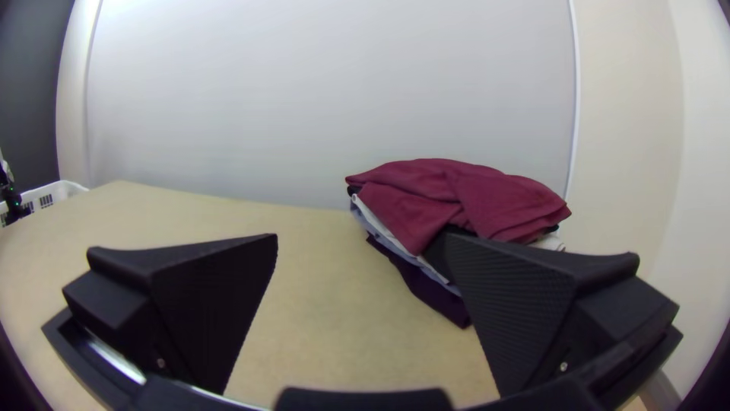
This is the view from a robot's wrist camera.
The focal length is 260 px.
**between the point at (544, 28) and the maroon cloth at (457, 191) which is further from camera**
The point at (544, 28).

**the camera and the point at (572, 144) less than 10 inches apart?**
No.

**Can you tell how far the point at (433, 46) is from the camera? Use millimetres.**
554 millimetres.

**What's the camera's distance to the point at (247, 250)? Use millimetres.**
76 millimetres.

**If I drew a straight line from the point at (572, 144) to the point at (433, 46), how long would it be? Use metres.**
0.487 metres.

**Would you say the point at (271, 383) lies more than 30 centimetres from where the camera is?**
No.

